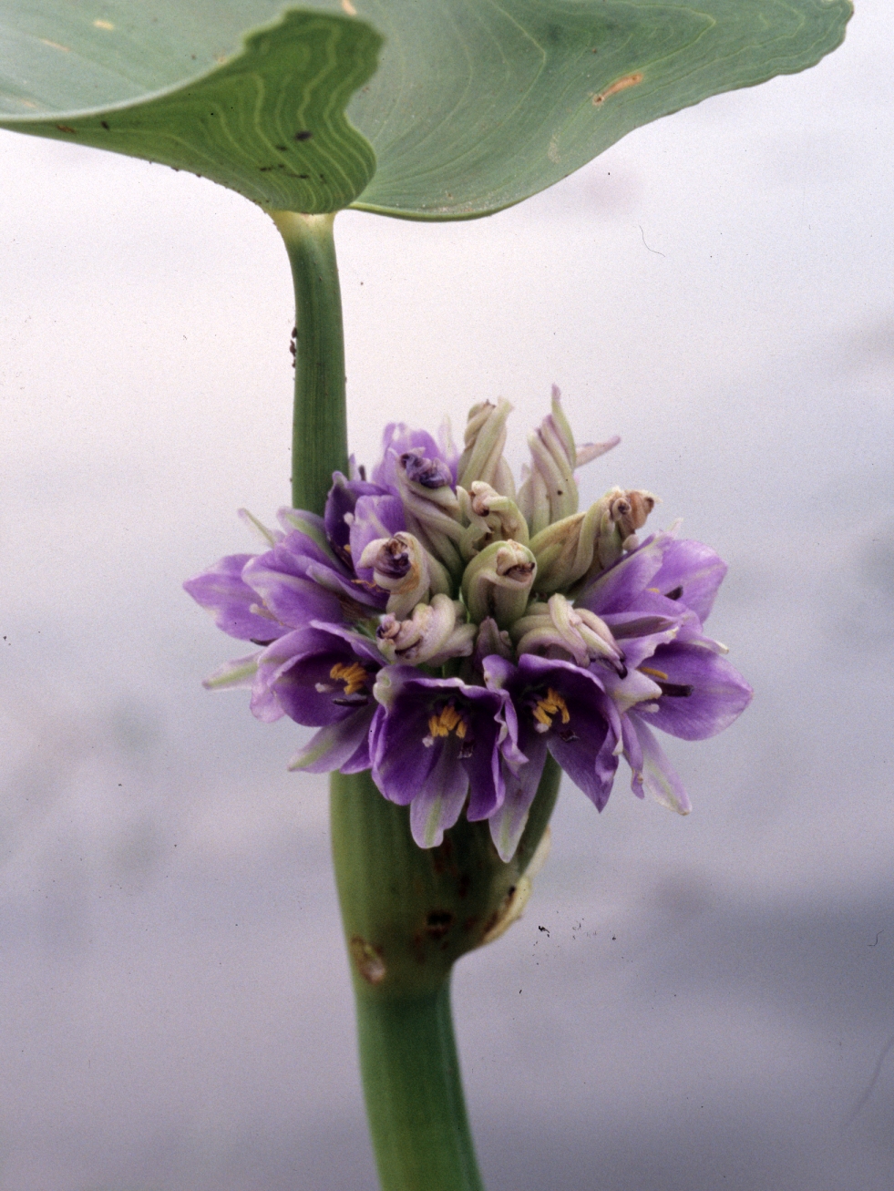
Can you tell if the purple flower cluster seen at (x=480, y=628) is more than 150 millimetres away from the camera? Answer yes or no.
yes
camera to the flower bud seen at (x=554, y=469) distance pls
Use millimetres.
roughly 233 millimetres
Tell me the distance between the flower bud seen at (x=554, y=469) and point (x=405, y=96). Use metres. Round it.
roughly 0.06 metres
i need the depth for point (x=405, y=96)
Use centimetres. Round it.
roughly 25 centimetres
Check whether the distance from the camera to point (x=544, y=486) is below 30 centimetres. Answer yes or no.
yes
